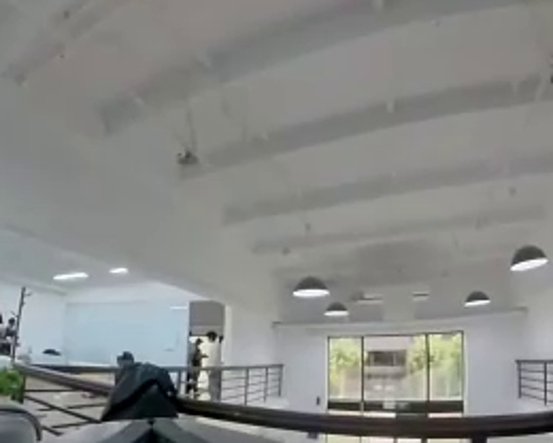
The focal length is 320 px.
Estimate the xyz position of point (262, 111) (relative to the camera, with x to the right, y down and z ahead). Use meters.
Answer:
(-0.106, -1.146, 3.421)

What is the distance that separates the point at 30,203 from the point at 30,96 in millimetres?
1056

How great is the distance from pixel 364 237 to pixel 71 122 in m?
4.681

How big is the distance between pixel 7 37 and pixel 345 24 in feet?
8.663

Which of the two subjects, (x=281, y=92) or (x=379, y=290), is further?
(x=379, y=290)

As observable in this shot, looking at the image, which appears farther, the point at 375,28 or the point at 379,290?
the point at 379,290

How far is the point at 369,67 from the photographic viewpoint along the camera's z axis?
3044mm

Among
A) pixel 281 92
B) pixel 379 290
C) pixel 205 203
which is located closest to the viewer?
pixel 281 92

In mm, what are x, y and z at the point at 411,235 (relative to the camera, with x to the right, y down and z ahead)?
(2194, 192, 5456)

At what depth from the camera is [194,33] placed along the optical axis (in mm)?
2393

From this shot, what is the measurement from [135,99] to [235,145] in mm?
1375

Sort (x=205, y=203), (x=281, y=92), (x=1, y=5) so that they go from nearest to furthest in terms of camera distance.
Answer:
(x=1, y=5)
(x=281, y=92)
(x=205, y=203)

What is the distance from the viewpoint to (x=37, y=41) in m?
1.873

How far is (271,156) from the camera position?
3868 mm

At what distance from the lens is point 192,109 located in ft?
10.357

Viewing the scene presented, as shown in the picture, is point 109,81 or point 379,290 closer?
point 109,81

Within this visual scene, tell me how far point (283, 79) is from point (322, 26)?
2.059 feet

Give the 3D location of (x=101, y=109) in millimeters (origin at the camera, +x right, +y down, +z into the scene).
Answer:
(-1685, -1197, 2866)

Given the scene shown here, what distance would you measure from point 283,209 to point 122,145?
2509mm

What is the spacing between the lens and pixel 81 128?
2786 mm

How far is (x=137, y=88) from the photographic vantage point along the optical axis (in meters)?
2.733

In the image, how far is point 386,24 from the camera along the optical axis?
2462 mm

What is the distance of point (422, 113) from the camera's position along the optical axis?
3.522 m
